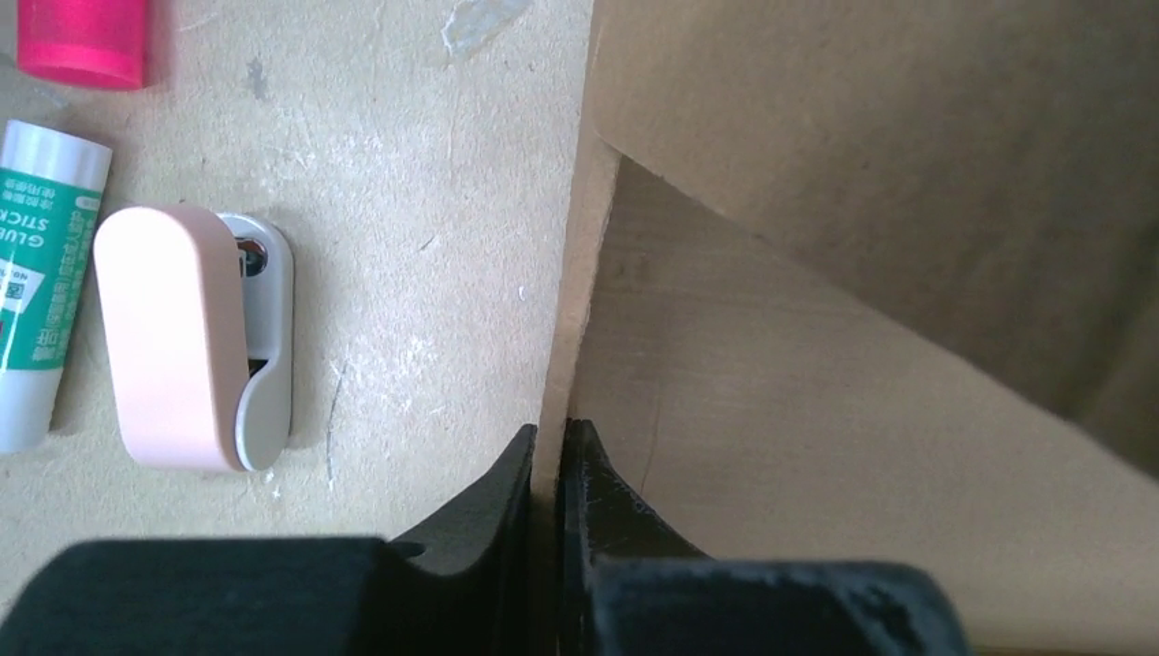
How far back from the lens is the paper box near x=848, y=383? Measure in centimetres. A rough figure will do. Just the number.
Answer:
17
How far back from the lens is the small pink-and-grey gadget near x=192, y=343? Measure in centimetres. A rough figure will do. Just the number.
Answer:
13
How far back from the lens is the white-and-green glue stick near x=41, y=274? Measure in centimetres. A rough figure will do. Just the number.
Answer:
14
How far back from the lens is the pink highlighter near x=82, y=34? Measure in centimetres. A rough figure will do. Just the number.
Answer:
14
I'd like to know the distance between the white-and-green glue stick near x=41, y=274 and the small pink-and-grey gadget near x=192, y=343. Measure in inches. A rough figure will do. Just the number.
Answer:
2
